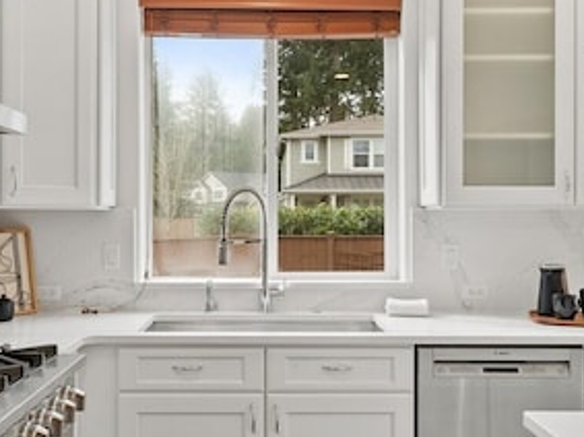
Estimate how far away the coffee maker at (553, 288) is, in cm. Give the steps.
Opposite edges: (556, 264), (556, 318)
Physical span ≈ 20.8 cm
Apparent span = 318 − 264 = 54 px
Focal length ≈ 750 px
Depth = focal length × physical span / apparent span = 750 × 20.8 / 54 = 288.9 cm
